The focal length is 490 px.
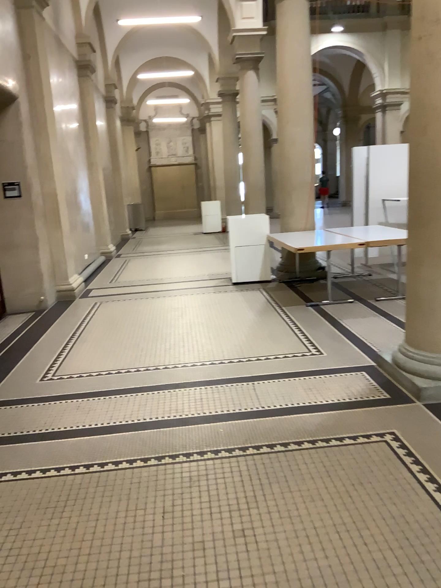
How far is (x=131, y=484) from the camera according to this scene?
2545 millimetres

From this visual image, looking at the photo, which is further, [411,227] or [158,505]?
[411,227]

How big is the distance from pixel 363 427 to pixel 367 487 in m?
0.59

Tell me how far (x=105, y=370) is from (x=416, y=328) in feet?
8.19

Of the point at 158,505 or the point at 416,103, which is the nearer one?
the point at 158,505

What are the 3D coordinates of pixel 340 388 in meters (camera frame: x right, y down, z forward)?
(0.87, 0.72, 3.52)

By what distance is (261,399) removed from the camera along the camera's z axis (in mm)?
3428

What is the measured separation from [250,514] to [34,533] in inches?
38.8

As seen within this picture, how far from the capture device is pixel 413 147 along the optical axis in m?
3.15

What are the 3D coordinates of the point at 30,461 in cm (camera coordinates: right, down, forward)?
(-109, 100, 281)

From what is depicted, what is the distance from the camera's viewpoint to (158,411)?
3.35 meters

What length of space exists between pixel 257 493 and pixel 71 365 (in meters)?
2.46

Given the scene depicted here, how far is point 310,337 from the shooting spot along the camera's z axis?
464 cm

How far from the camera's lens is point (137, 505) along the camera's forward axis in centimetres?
238

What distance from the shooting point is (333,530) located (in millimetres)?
2109

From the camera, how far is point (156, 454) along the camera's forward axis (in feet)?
9.15

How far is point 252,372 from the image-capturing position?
3.94 m

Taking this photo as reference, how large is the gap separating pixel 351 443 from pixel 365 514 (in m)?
0.61

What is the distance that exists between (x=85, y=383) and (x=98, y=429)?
844 mm

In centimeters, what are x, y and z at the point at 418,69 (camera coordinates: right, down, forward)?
(126, -139, 311)
